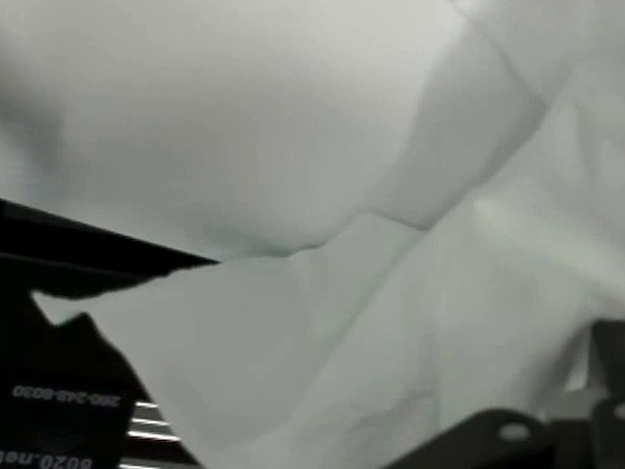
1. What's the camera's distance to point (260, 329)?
Point (260, 329) appears at a camera distance of 213 mm.
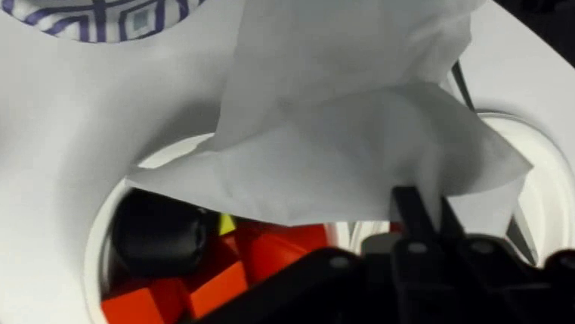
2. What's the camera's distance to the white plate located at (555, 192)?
The white plate located at (555, 192) appears at a camera distance of 460 mm.
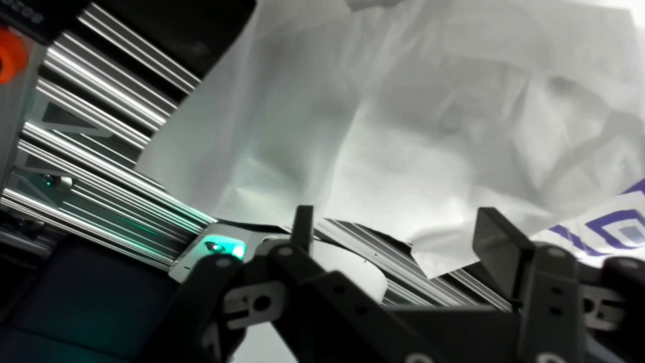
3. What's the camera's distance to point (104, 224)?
Point (104, 224) appears at a camera distance of 327 mm.
